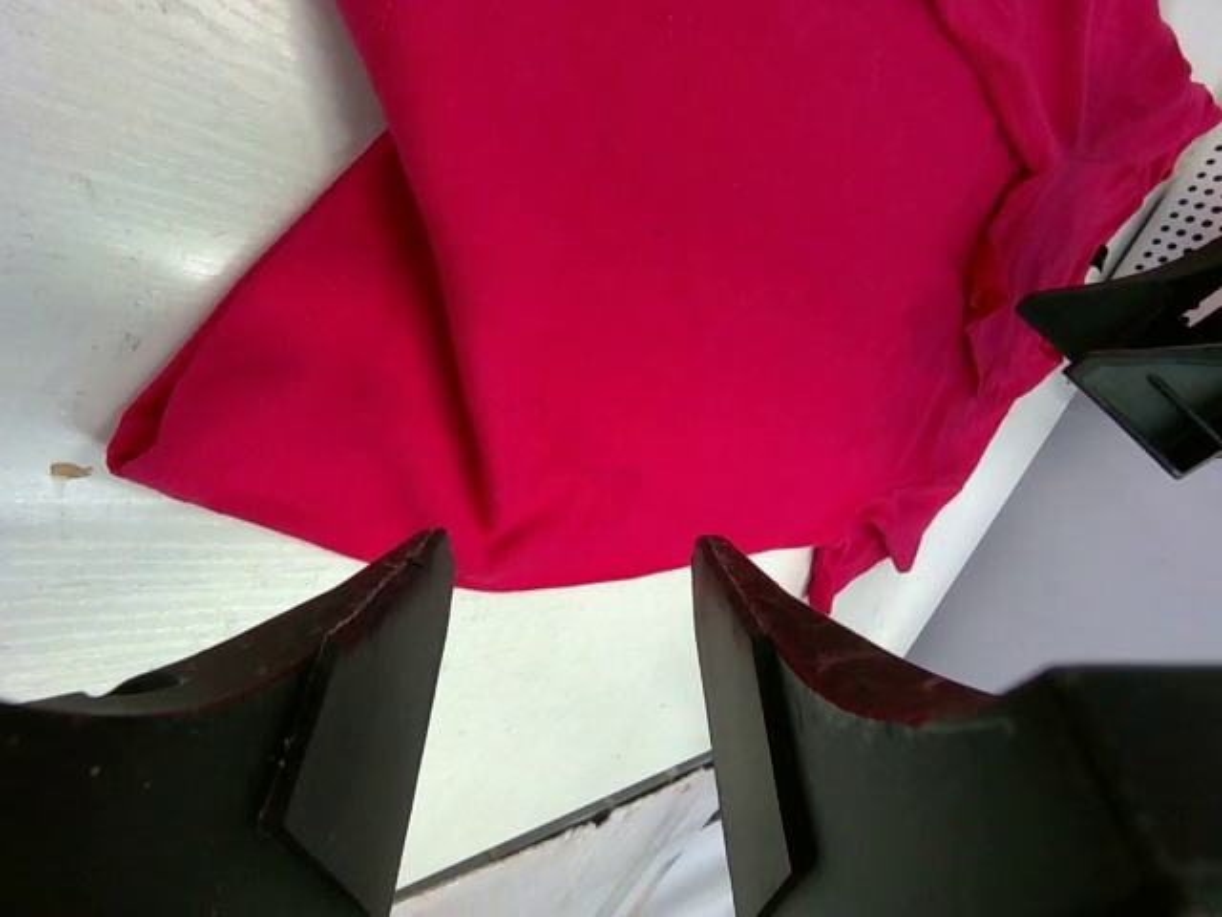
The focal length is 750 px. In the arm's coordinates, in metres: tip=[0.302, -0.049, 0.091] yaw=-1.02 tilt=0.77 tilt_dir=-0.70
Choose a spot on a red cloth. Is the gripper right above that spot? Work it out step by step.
Red cloth: at (673, 272)
Spot straight below the gripper: (387, 404)
Offset right in the image ~ 0.104 m
Offset up in the image ~ 0.005 m
Image right, in the arm's axes = (cos(yaw), sin(yaw)) = (cos(-1.02), sin(-1.02)) = (0.523, -0.852)
Image up, in the arm's axes = (-sin(yaw), cos(yaw)) = (0.852, 0.523)
Move = offset right * image right + offset up * image up = 0.104 * (0.523, -0.852) + 0.005 * (0.852, 0.523) = (0.059, -0.086) m
Goal = tip + move = (0.302, -0.049) + (0.059, -0.086) = (0.361, -0.135) m
Distance to move = sqrt(0.059**2 + (-0.086)**2) = 0.104 m
Lined up (within 0.02 m)? 0.104 >= 0.02, so no
